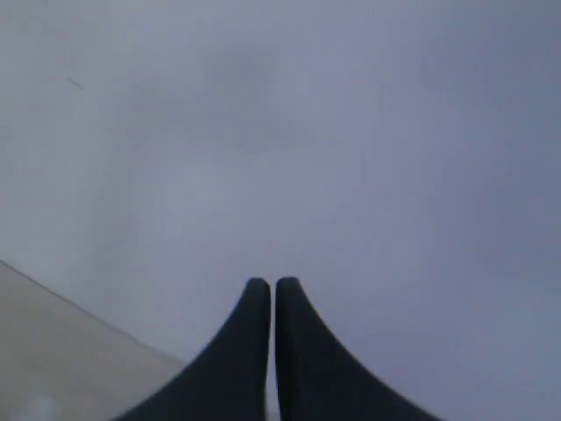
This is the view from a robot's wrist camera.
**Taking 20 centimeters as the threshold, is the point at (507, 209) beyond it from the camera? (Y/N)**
Y.

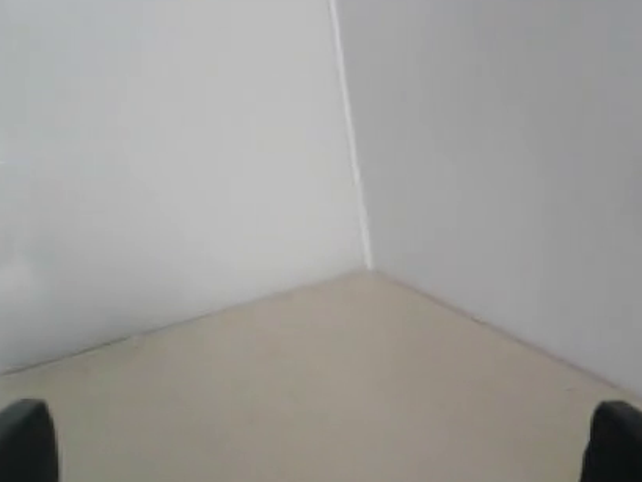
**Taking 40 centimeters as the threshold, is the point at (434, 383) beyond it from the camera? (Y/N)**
Y.

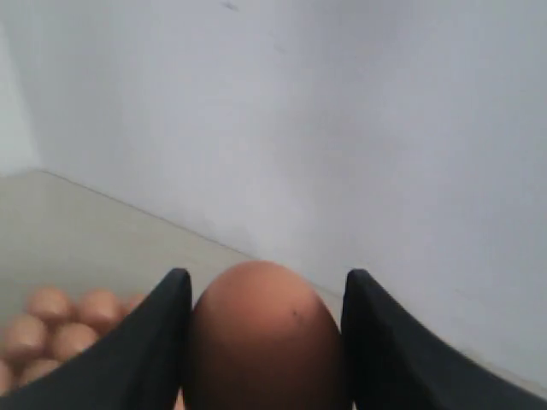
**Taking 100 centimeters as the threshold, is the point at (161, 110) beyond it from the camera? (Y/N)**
N.

